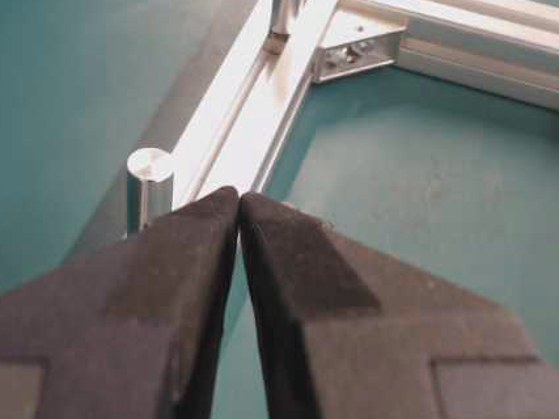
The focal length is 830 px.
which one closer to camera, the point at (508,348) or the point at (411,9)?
The point at (508,348).
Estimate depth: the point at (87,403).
7.0 cm.
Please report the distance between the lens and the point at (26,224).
30.1 cm.
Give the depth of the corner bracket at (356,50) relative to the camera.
36.8 cm.
